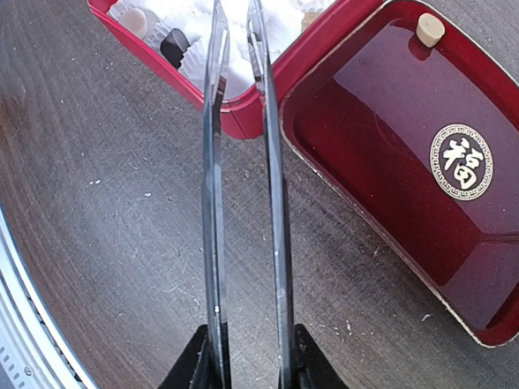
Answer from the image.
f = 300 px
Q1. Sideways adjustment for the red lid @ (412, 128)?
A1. Right: 11.4 centimeters.

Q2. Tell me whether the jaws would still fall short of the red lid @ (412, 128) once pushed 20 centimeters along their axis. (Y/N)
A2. N.

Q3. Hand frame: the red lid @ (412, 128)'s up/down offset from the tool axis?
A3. Up: 4.3 centimeters.

